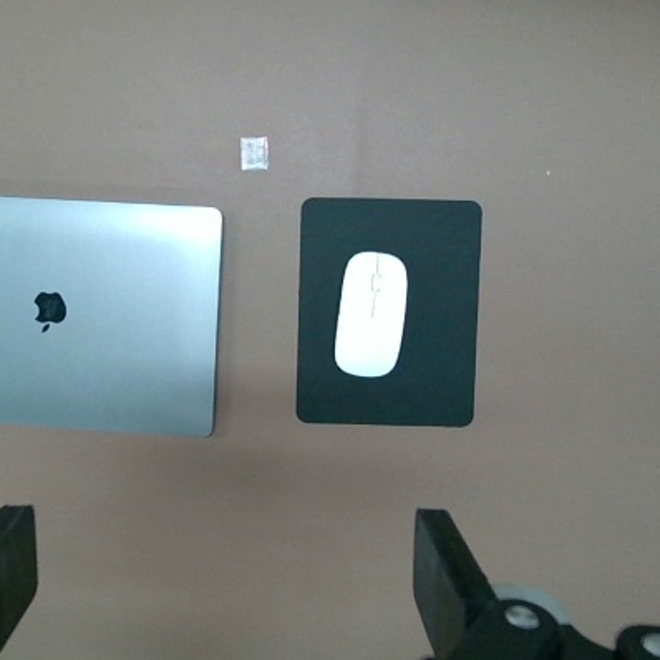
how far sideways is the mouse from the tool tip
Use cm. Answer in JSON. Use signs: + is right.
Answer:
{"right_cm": 10.7}
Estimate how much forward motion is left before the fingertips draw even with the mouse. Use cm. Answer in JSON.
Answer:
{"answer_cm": 42.5}
